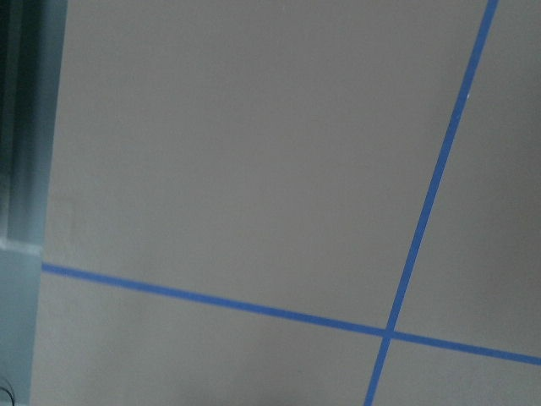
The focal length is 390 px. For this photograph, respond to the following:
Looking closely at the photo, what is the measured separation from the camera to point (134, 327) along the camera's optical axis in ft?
1.460

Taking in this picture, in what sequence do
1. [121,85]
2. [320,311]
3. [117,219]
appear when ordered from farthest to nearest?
[320,311]
[117,219]
[121,85]

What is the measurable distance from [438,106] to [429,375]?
12.54 inches

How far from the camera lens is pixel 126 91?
1.255 feet

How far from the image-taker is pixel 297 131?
1.310 ft

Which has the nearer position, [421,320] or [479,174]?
[479,174]

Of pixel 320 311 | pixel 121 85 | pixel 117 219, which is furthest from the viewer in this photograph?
pixel 320 311

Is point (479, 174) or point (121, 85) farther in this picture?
point (479, 174)

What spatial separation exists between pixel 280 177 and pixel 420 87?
0.547ft

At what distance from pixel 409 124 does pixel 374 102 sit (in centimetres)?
4.4

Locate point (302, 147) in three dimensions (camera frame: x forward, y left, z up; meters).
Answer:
(0.404, -0.033, 0.059)

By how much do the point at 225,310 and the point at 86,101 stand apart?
26.3 cm

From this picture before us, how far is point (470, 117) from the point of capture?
40.3 cm

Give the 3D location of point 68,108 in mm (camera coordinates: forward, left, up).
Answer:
(383, 198, 94)

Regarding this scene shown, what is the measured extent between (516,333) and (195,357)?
0.382 m

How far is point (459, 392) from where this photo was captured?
485 mm

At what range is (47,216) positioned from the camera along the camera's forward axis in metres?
0.408

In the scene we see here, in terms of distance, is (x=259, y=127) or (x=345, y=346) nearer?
(x=259, y=127)

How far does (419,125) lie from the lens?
0.403 m

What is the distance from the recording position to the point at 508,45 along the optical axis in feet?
1.268

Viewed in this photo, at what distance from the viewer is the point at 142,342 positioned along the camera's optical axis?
450 mm

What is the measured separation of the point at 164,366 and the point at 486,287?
384mm

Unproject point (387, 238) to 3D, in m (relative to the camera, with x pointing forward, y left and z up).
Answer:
(0.431, -0.129, -0.038)
